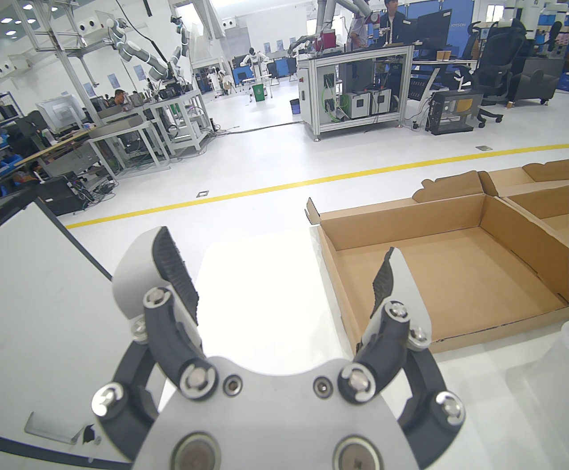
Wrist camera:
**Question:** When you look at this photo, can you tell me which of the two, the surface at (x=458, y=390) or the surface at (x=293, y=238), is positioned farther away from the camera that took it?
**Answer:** the surface at (x=293, y=238)

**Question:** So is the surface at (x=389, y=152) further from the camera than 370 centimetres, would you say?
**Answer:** no

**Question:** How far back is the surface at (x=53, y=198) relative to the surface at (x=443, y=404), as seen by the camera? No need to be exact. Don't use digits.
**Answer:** two hundred thirty-nine centimetres

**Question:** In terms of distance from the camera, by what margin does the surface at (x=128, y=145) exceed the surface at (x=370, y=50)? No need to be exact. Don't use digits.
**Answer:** one hundred seventeen centimetres

